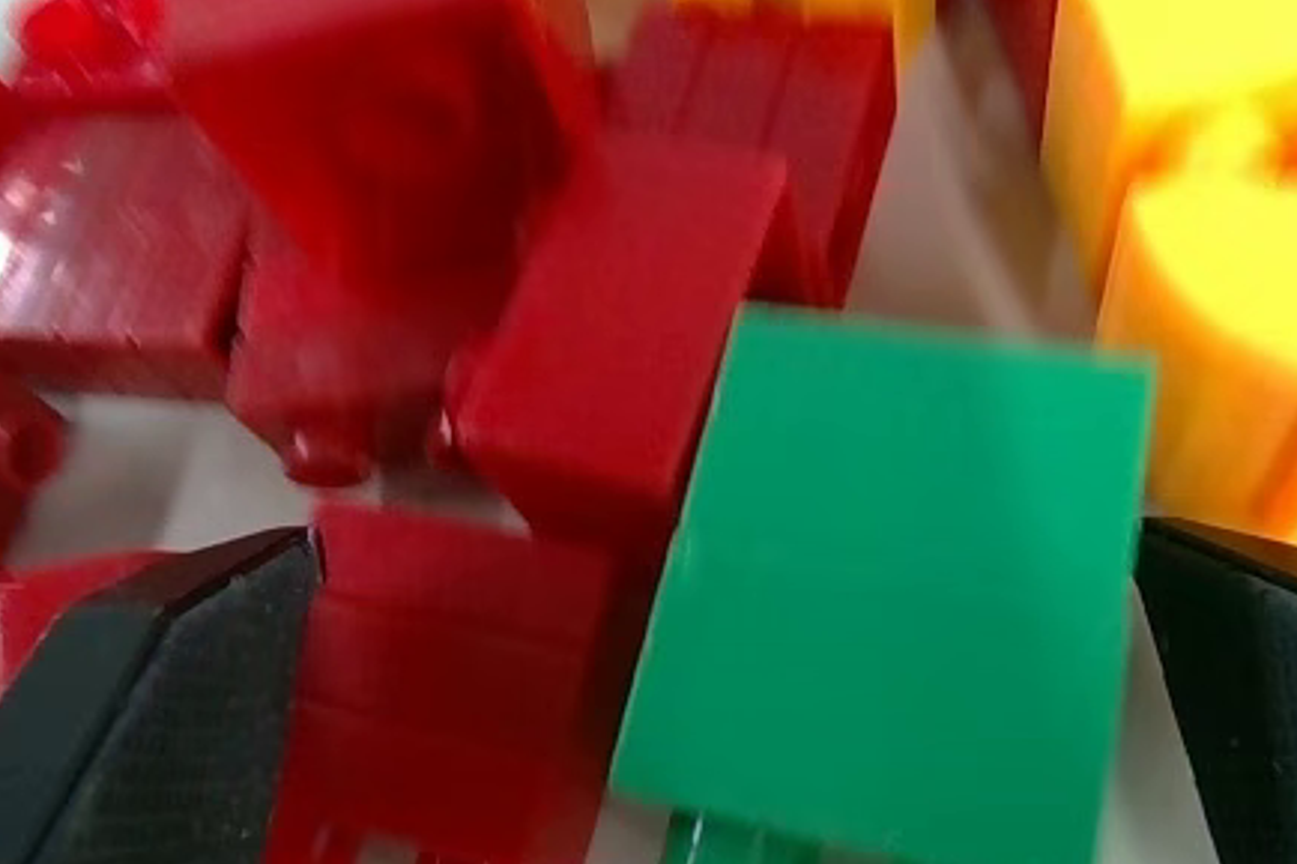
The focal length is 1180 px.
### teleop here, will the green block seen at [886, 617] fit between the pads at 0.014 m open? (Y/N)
N.

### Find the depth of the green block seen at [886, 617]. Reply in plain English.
From the viewpoint of this photo, the green block seen at [886, 617] is 8.1 cm away.

